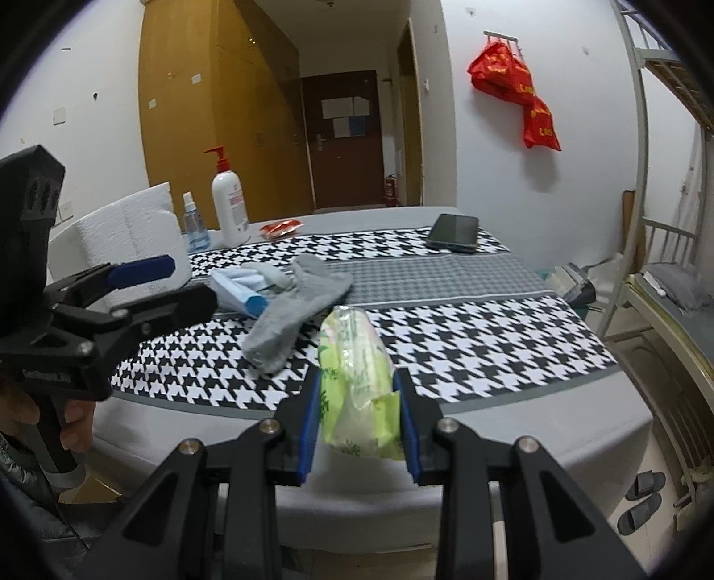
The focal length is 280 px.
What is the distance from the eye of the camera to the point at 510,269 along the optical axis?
314 mm

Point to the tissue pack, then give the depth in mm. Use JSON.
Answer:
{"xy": [357, 379], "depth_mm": 106}

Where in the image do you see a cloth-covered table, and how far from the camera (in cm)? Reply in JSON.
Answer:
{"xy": [491, 285], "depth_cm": 28.6}

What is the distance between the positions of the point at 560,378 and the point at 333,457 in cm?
17.6

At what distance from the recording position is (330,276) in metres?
0.311

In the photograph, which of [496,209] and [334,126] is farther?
[334,126]

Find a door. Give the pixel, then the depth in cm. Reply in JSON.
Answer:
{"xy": [346, 138], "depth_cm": 331.6}

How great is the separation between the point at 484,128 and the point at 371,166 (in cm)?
274.4

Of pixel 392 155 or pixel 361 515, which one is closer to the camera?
pixel 361 515

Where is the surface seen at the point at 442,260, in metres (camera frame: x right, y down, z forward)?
(0.112, -0.057, 0.348)

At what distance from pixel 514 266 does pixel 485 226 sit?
3.877ft

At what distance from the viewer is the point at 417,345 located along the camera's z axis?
218 mm

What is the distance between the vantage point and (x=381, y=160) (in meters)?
3.480

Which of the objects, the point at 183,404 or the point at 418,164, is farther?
the point at 418,164

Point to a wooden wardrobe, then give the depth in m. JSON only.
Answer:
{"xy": [214, 111], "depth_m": 1.099}

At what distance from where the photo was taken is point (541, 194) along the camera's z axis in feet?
3.925

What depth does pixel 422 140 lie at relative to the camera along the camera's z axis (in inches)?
69.23

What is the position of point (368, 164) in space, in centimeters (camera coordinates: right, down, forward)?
(15.3, -197.5, 351.8)

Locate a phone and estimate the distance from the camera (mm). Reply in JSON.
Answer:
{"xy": [452, 232], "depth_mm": 407}

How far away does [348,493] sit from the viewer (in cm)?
12.2

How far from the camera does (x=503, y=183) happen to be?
1193mm

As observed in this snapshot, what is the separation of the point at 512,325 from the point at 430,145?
1767 mm
